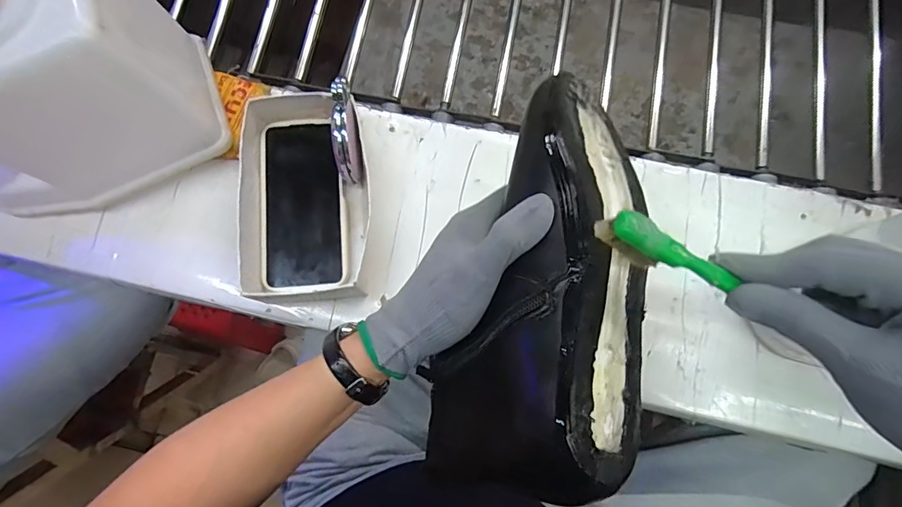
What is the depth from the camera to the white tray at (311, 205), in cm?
44.8
